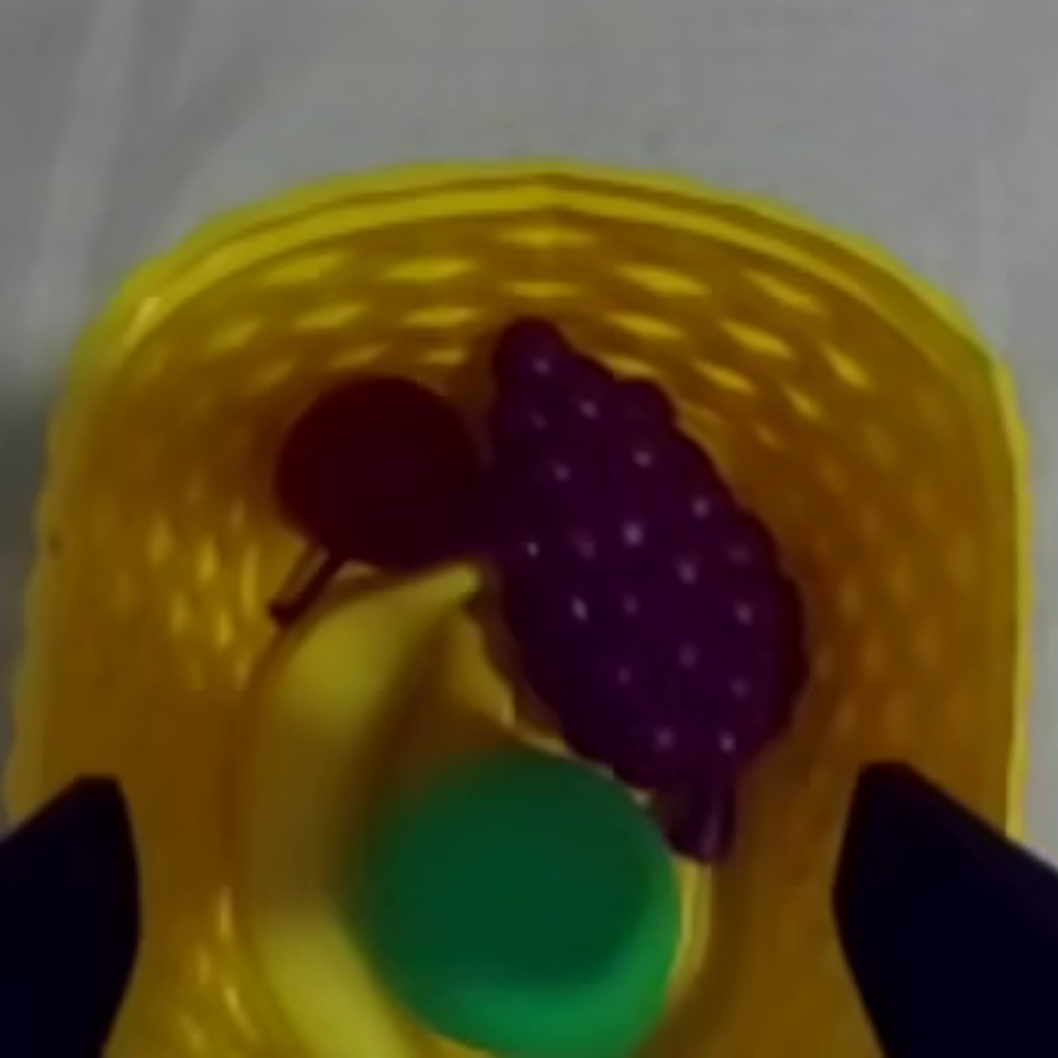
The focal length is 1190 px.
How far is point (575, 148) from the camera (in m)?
0.358
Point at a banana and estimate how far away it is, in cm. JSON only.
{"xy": [326, 706], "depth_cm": 31.1}
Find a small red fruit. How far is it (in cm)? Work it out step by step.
Pixel: (375, 464)
Edge pixels: (287, 512), (473, 441)
Apparent size = sqrt((473 - 287)^2 + (512 - 441)^2) = 199 px
Physical size ≈ 5.3 cm
Depth = focal length * physical size / apparent size = 1190 * 5.3 / 199 = 31.7 cm
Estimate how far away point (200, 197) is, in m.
0.367
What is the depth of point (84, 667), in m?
0.247
